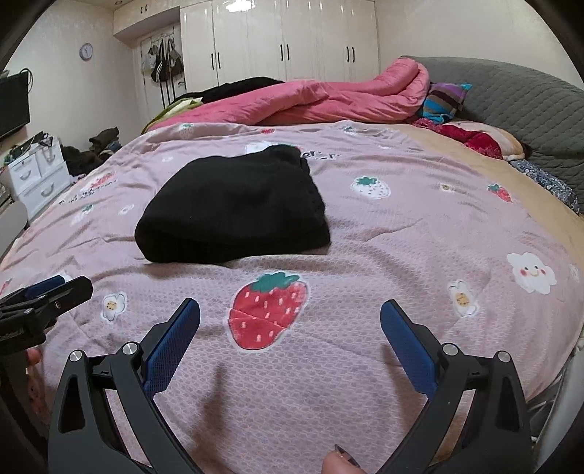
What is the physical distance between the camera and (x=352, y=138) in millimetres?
582

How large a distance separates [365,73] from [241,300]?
3.10 metres

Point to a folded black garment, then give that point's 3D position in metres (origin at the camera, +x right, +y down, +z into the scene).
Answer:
(234,212), at (-0.053, -0.026, 0.206)

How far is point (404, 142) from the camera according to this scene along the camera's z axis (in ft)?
1.87

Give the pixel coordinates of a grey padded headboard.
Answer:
[518,98]

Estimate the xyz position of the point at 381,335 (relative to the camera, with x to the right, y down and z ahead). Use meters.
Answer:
(0.059, 0.062, 0.125)

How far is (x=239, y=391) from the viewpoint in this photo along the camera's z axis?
0.11 m

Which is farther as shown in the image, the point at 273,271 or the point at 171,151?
the point at 171,151

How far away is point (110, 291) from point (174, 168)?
1.263 feet

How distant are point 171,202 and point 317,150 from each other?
0.38m

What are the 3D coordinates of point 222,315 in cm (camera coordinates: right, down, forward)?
(-5.0, 5.6, 15.3)

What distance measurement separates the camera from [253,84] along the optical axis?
965mm

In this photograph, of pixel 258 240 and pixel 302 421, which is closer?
pixel 302 421

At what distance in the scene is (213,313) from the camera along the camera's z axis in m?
0.15

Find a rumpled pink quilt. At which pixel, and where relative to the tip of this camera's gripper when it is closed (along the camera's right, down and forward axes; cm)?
(310, 102), offset (9.6, -69.1, 79.6)

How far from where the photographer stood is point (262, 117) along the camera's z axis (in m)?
0.83

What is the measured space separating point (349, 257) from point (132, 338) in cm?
19.8

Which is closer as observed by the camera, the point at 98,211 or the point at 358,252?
the point at 358,252

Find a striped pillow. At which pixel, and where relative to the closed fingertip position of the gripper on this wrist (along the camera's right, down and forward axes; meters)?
(445, 100), offset (0.887, -0.829, 0.730)

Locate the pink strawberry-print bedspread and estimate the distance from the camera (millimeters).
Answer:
[402,237], 210 millimeters

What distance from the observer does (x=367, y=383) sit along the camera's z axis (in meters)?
0.10

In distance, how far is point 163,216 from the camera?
186 millimetres
